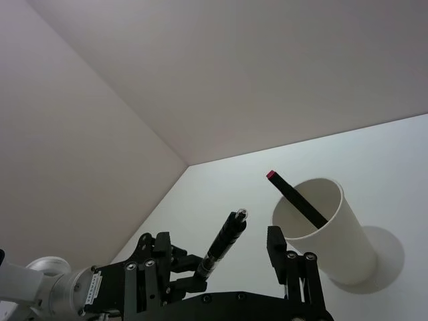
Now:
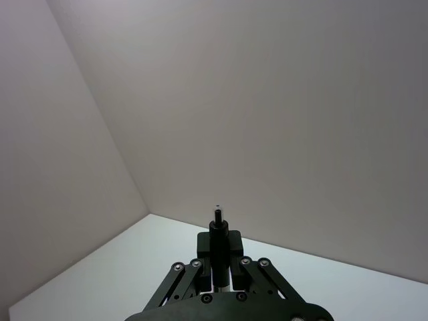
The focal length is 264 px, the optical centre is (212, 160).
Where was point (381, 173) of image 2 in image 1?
[383, 10]
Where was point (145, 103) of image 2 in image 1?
[146, 57]
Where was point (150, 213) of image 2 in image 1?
[189, 166]
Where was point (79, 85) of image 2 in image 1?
[84, 69]
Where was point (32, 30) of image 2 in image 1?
[23, 31]
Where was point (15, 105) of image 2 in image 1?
[38, 104]
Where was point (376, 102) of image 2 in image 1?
out of view
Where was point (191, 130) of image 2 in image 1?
[195, 62]
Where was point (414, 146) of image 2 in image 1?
out of view
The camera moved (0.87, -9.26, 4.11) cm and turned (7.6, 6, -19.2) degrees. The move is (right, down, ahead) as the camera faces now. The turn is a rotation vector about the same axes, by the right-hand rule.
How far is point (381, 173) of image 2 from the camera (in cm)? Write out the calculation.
Same point in image 1: (383, 10)
Lens distortion: small
Corrected for the turn = (383, 10) rotated by (-7.6, -6, 19.2) degrees = (369, 112)
Disparity in y = 112 − 173 = -61 px
Pixels from centre = 112 − 160 = -48 px
Depth = (focal length × move down − pixels from centre × move ahead) / disparity = (264 × (-9.26) − (-48) × 4.11) / (-61) = (-2444.64 − (-197.28)) / (-61) = -2247.36 / (-61) = 36.8 cm
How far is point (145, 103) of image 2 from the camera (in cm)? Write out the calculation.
Same point in image 1: (146, 57)
Lens distortion: small
Corrected for the turn = (146, 57) rotated by (-7.6, -6, 19.2) degrees = (152, 73)
Disparity in y = 73 − 103 = -30 px
Pixels from centre = 73 − 160 = -87 px
Depth = (focal length × move down − pixels from centre × move ahead) / disparity = (264 × (-9.26) − (-87) × 4.11) / (-30) = (-2444.64 − (-357.57)) / (-30) = -2087.07 / (-30) = 69.6 cm
